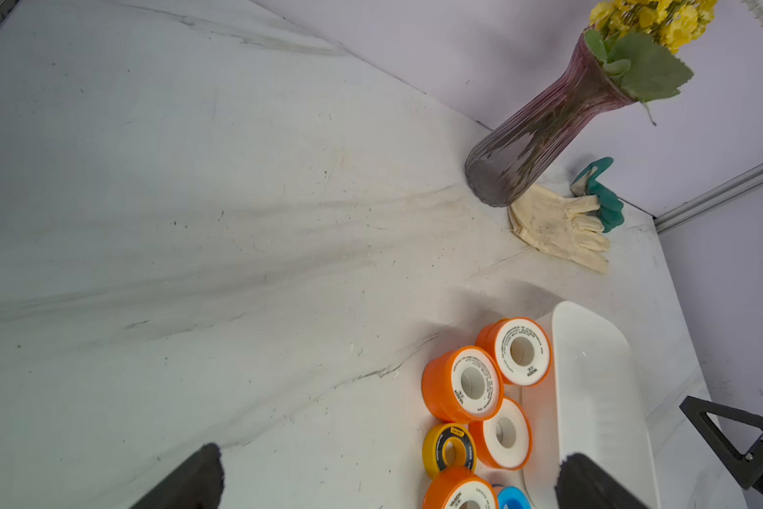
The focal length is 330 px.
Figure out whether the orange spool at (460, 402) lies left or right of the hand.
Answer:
Right
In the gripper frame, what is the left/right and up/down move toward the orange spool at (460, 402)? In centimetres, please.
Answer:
Right: 5.8 cm and down: 16.0 cm
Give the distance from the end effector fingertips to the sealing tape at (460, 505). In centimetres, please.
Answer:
25.6 cm
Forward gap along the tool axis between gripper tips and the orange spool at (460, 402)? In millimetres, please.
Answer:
183 mm
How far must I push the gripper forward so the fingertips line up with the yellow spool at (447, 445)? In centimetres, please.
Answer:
17.3 cm
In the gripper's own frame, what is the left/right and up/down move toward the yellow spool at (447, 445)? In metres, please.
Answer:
Right: 0.046 m and down: 0.205 m
